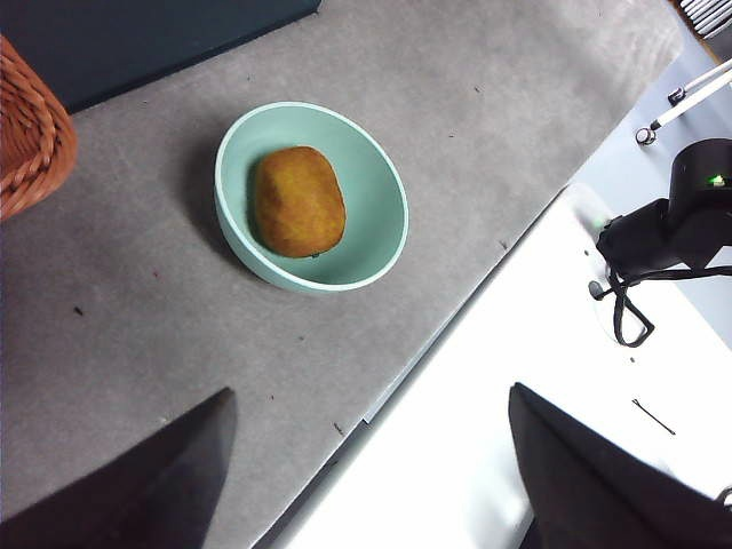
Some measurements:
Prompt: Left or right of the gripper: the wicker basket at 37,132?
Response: Left, as far as I can tell.

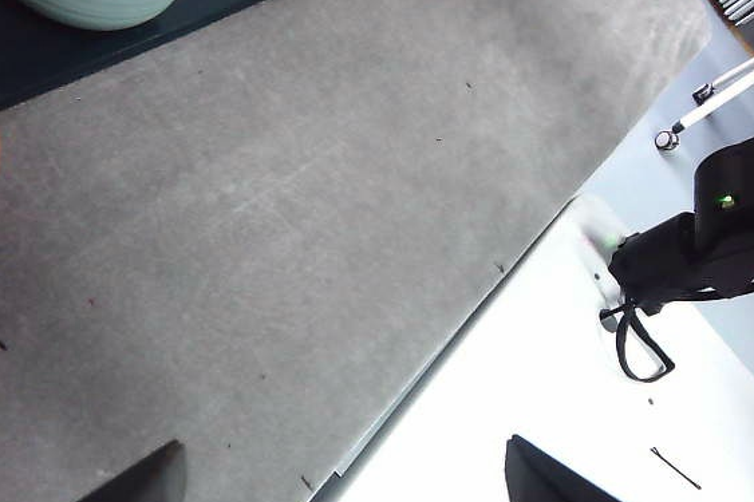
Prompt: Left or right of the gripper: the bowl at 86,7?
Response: Left, as far as I can tell.

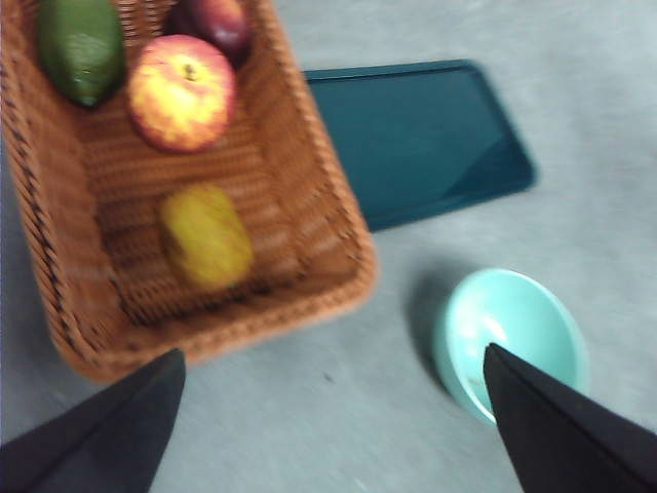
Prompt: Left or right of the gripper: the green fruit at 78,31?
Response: Left, as far as I can tell.

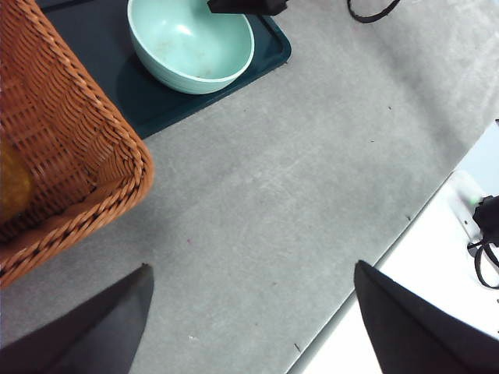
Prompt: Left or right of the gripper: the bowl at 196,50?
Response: Left, as far as I can tell.

